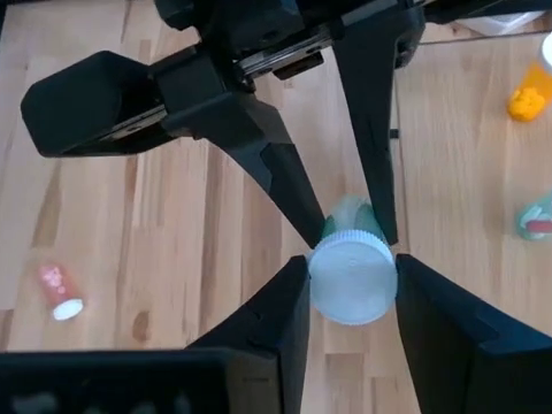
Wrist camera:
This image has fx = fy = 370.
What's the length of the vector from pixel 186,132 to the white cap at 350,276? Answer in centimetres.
It's about 8.0 centimetres.

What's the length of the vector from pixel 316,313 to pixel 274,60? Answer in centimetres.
It's about 28.6 centimetres.

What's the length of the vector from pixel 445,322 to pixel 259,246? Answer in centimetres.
It's about 34.3 centimetres.

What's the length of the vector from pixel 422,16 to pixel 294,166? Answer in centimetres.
It's about 7.0 centimetres.

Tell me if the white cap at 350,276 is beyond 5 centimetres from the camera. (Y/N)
Y.

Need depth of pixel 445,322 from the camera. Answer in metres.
About 0.066 metres from the camera.

